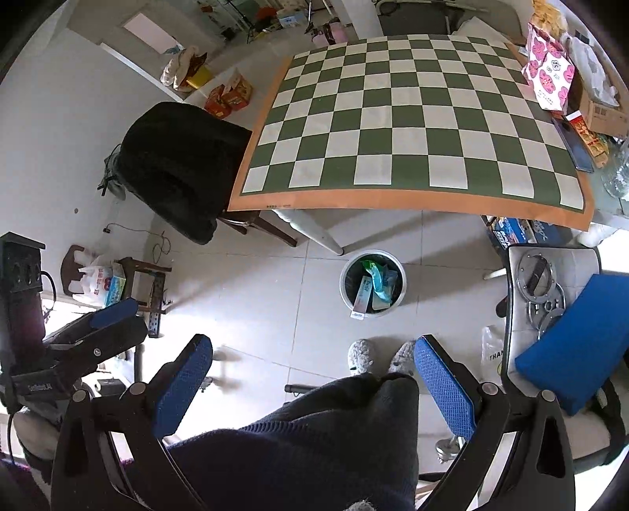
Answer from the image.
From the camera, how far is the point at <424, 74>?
17.2 inches
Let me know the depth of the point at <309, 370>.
45.2 inches
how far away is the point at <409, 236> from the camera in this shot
42.8 inches
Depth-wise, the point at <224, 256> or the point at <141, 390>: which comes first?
the point at <141, 390>
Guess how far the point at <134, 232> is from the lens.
70.9 inches
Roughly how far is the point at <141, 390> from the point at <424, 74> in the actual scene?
30.4 inches
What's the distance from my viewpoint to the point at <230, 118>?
77.2 inches
